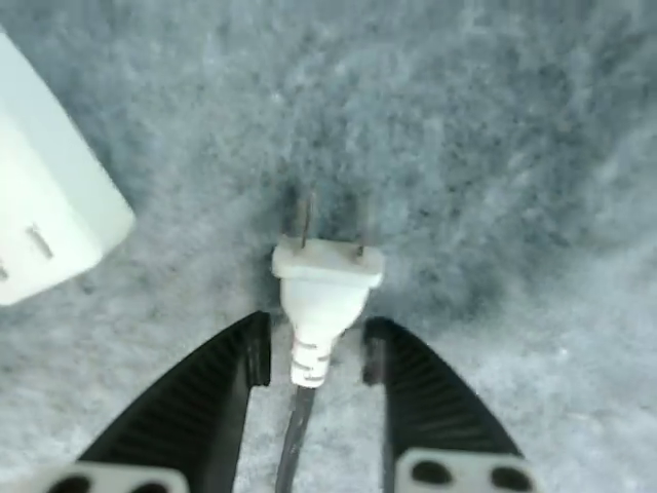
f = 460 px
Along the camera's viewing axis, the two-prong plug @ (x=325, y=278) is 0.106 m out.
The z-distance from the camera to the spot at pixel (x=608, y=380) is 0.147 m.
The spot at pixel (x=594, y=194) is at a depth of 0.120 m.
